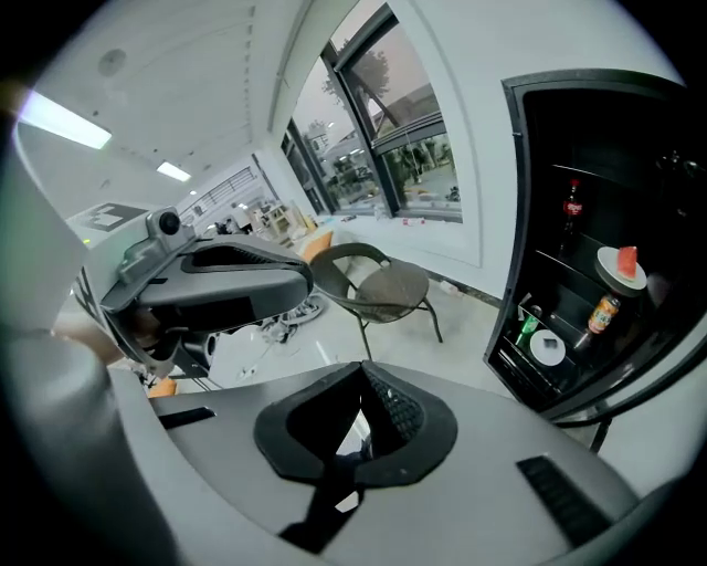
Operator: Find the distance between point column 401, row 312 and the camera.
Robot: 65.4 cm.
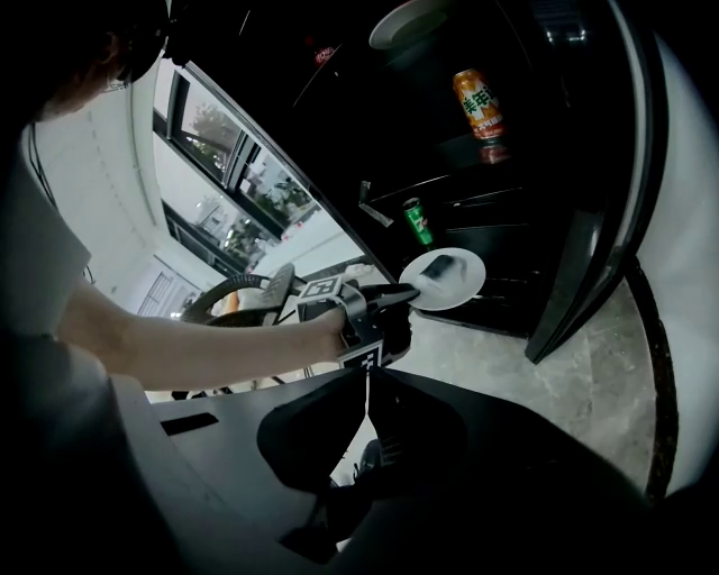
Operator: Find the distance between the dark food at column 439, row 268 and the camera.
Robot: 27.7 cm.
